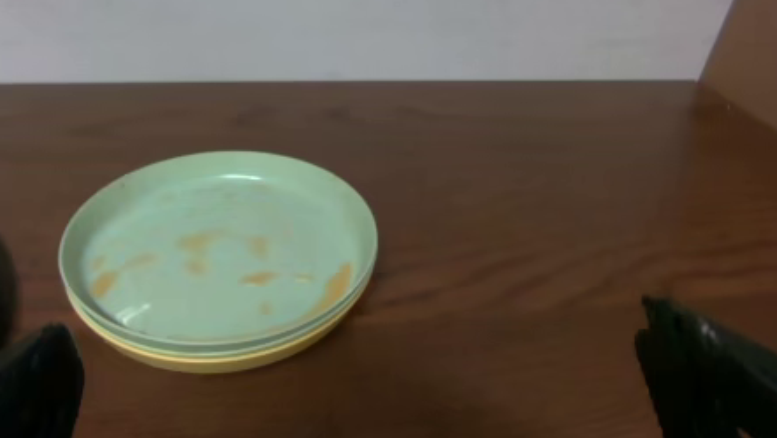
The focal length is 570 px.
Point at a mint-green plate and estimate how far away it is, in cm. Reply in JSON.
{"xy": [218, 245], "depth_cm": 35.7}
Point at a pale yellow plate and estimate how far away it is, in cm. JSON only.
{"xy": [203, 365], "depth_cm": 27.9}
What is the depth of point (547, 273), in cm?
37.4
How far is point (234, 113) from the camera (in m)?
0.54
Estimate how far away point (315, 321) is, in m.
0.29
